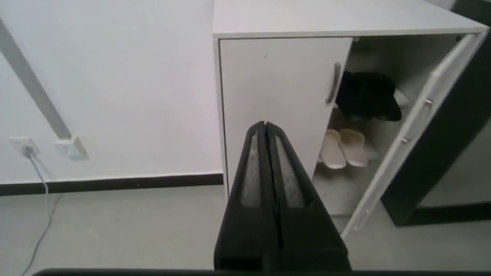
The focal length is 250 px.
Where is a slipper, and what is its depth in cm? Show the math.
Pixel: (351, 142)
Edges: (340, 150), (363, 146)
Apparent span = sqrt((363 - 340)^2 + (150 - 146)^2) = 23 px
Physical span: about 7.7 cm
Distance from the camera = focal length * physical span / apparent span = 250 * 7.7 / 23 = 83.7 cm
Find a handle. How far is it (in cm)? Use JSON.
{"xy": [330, 99], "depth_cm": 53.3}
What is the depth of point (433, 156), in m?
0.771
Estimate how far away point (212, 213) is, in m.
1.024
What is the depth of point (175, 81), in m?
0.781
